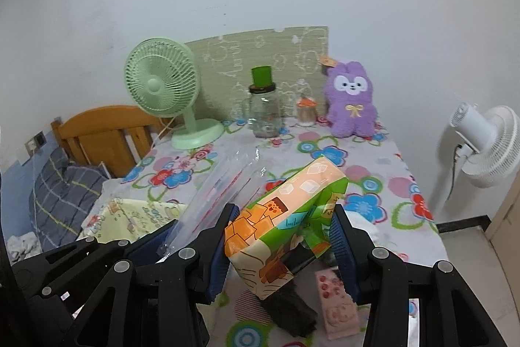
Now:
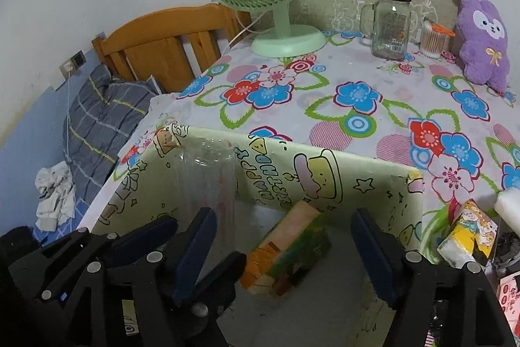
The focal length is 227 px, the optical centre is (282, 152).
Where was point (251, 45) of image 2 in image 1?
[170, 140]
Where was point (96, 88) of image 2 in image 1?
[56, 169]
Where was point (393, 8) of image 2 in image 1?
[263, 98]
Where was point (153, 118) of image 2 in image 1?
[105, 198]
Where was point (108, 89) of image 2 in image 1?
[67, 171]
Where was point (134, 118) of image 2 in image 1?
[90, 198]
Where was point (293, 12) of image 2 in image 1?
[202, 108]
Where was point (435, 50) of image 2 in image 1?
[308, 119]
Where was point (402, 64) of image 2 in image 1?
[276, 139]
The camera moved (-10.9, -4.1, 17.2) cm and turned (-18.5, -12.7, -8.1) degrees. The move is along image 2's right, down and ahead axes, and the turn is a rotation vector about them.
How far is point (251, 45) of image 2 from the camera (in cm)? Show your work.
In image 1: (170, 140)
Lens distortion: too large to triangulate
Estimated depth ≈ 51.2 cm
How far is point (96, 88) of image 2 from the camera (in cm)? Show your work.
In image 1: (56, 169)
Lens distortion: too large to triangulate
Estimated depth ≈ 80.2 cm
